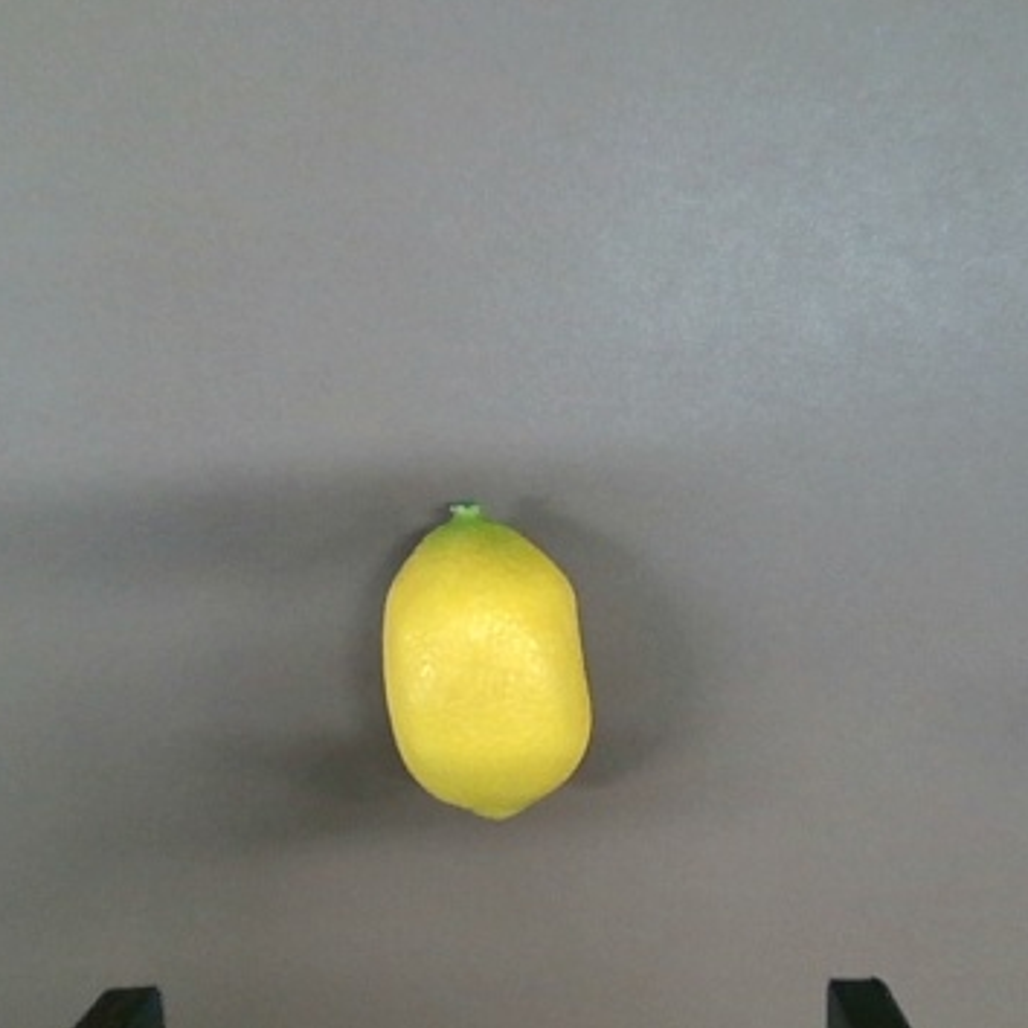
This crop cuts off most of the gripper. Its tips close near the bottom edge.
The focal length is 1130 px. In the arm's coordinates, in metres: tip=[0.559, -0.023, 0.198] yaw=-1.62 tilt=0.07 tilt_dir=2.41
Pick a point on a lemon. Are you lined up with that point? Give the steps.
Lemon: at (486, 663)
Where the gripper would land: (552, 710)
Offset right in the image ≈ -0.018 m
Offset up in the image ≈ 0.014 m
Image right, in the arm's axes = (cos(yaw), sin(yaw)) = (cos(-1.62), sin(-1.62)) = (-0.049, -0.999)
Image up, in the arm's axes = (-sin(yaw), cos(yaw)) = (0.999, -0.049)
Move = offset right × image right + offset up × image up = -0.018 × (-0.049, -0.999) + 0.014 × (0.999, -0.049) = (0.015, 0.017) m
Goal = tip + move = (0.559, -0.023) + (0.015, 0.017) = (0.574, -0.006) m
Length of the move = √(0.015² + 0.017²) = 0.023 m
Lined up (within 0.02 m)? 0.023 ≥ 0.02, so no
